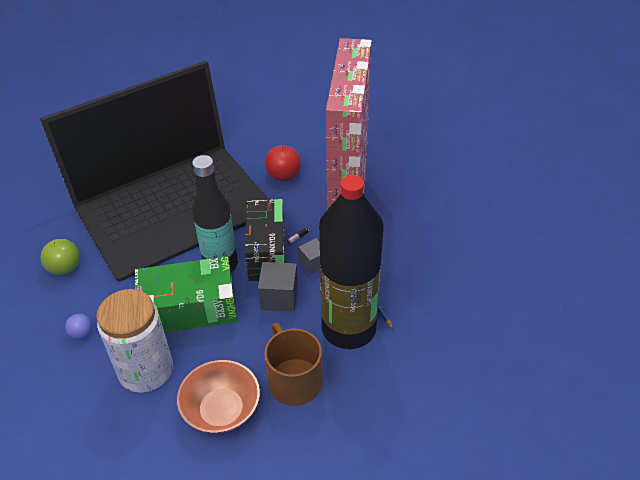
(1) Report the point-to-point distance between the jar seen at (135, 340) and the ball seen at (78, 326).
Solution: Around 18.6 cm.
(2) Using depth, how far is the box seen at (190, 293) from the spot at pixel (93, 115)?
Solution: About 38.2 cm, straight-line.
(3) If you measured straight from the spot at pixel (362, 183) to the spot at pixel (178, 331) with a ruler, what would you get?
Solution: It's about 42.3 cm.
(4) I need to know which is nearer the camera, the spot at pixel (362, 183) or the ball seen at (78, 326).
Solution: The spot at pixel (362, 183), by the look of it.
